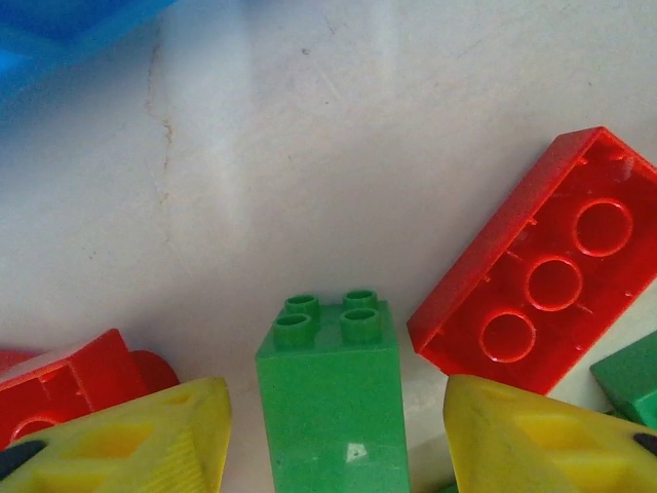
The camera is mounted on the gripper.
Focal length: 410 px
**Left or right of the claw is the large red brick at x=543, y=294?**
right

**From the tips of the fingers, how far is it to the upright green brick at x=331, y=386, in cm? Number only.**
1.1

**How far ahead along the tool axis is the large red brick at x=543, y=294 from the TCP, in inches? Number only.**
0.4

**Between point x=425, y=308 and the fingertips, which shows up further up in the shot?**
point x=425, y=308

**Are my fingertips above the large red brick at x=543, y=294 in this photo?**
no

